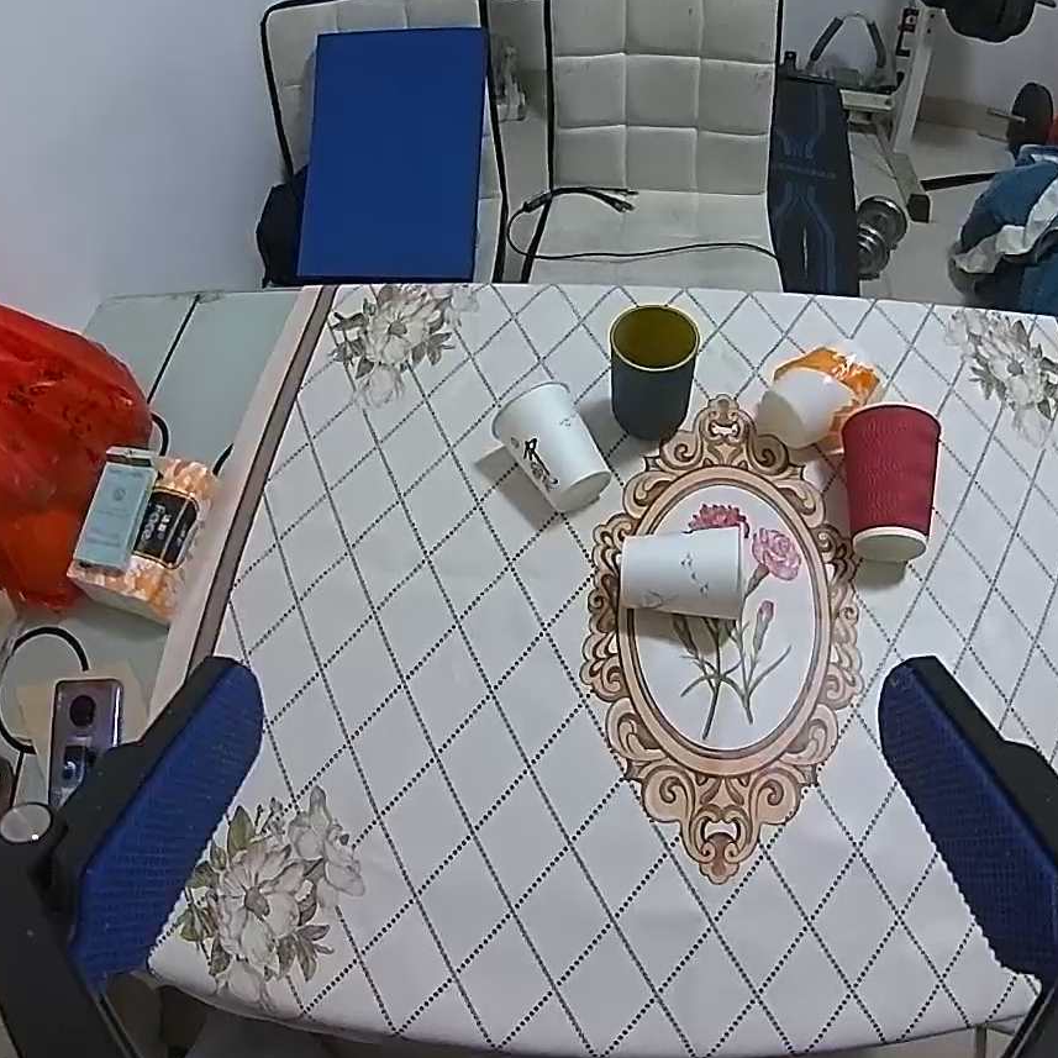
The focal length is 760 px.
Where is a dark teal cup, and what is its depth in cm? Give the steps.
Position in the image: (653, 345)
Opposite edges: (654, 305), (654, 441)
Apparent span = 441 - 305 = 136 px
Physical span: about 11.5 cm
Distance = focal length * physical span / apparent span = 760 * 11.5 / 136 = 64.3 cm
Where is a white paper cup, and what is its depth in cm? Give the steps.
Position in the image: (543, 429)
Opposite edges: (517, 396), (597, 495)
Apparent span = sqrt((597 - 517)^2 + (495 - 396)^2) = 127 px
Physical span: about 10.0 cm
Distance = focal length * physical span / apparent span = 760 * 10.0 / 127 = 59.8 cm
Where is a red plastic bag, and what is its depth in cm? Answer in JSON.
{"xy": [8, 406], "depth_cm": 51.4}
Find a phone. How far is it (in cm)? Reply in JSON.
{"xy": [90, 701], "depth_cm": 51.5}
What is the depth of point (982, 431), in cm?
64.5
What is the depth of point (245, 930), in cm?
42.2
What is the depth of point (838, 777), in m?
0.478
